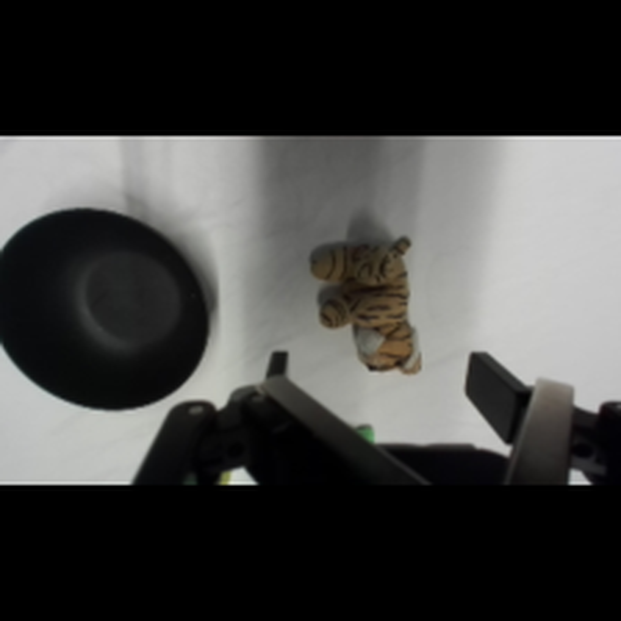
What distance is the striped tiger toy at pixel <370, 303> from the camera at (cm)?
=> 28.2 centimeters
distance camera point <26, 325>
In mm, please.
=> 298 millimeters
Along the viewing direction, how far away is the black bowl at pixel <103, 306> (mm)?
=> 335 millimeters
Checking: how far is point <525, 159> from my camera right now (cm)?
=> 32.8 centimeters
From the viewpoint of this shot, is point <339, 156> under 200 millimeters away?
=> No
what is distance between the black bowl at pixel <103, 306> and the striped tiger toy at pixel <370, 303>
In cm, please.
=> 26.2 centimeters
